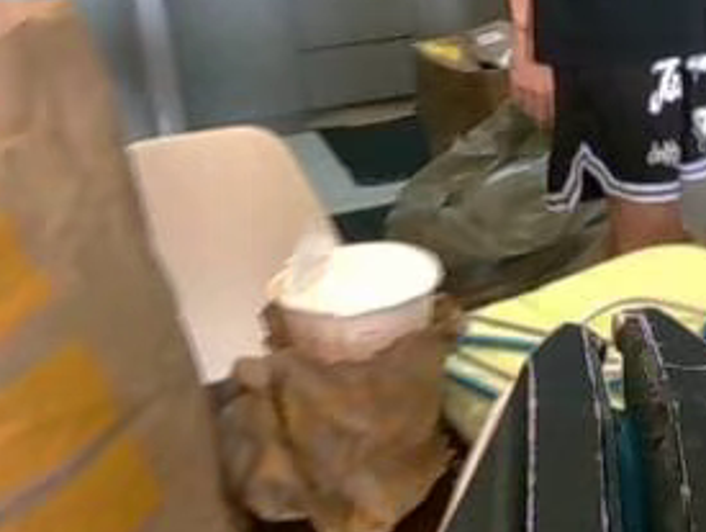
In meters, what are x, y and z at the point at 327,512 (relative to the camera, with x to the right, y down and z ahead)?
(-0.011, 0.123, 0.542)

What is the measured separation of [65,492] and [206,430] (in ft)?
0.249

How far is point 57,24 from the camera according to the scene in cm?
43.5

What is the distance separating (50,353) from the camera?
1.261 ft

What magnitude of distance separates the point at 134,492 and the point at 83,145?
13.2 centimetres

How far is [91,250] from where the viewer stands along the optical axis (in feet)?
1.332

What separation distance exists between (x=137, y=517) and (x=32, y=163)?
0.453 ft

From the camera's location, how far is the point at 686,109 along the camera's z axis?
111.1 cm

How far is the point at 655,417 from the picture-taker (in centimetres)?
8.3

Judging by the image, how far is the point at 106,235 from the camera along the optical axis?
1.370 feet

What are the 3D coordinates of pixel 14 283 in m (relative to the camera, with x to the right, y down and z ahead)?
(-0.110, 0.005, 0.374)

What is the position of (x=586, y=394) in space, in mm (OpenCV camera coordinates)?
(19, 11, 86)

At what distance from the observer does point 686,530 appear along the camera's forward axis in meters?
0.072

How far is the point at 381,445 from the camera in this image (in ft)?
1.717

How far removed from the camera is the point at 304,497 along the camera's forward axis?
54.8cm
